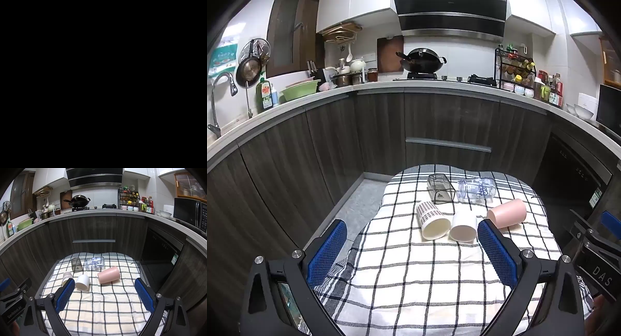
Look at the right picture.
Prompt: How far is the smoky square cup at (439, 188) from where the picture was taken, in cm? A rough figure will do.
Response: 54 centimeters

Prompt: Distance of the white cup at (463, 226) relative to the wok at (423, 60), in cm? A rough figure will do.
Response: 104 centimeters

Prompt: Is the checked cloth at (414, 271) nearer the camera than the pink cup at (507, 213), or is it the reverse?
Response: The checked cloth

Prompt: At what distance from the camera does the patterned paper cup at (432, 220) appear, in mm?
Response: 344 millimeters

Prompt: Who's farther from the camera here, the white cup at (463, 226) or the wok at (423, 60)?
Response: The wok

